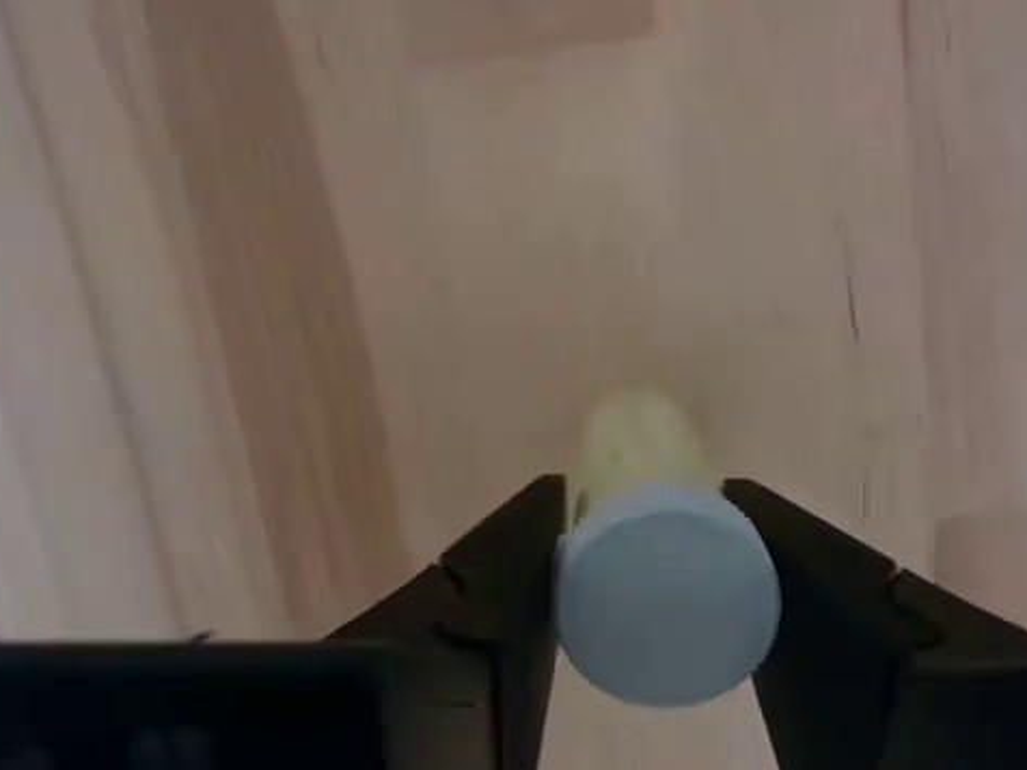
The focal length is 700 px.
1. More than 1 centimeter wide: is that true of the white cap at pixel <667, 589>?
yes
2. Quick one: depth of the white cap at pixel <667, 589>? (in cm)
8
